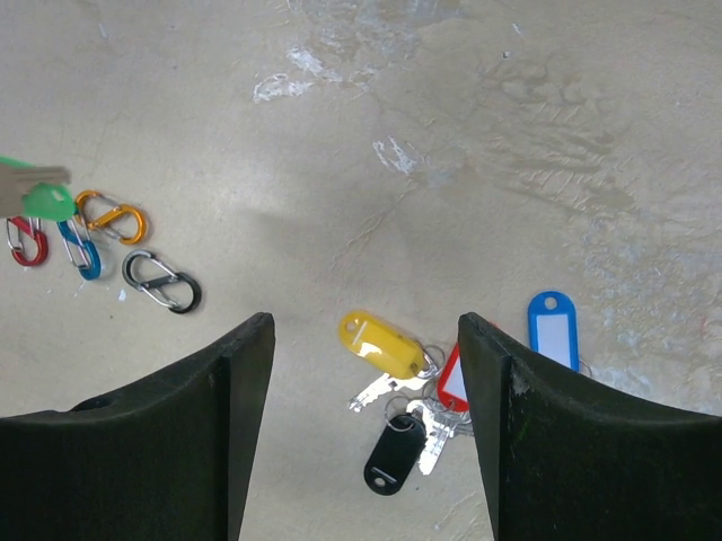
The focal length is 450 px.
If the picture stays fixed, which way must the frame move to put the red clip seen at (24, 225) in the centre, left or right?
=> left
If the blue clip seen at (91, 267) were pushed a little toward the right edge of the frame, would it get farther from the centre?
=> no
If a pan meant to centre the blue clip seen at (91, 267) went the wrong way, which edge of the view would the blue clip seen at (91, 267) drift toward, left or right?
=> left
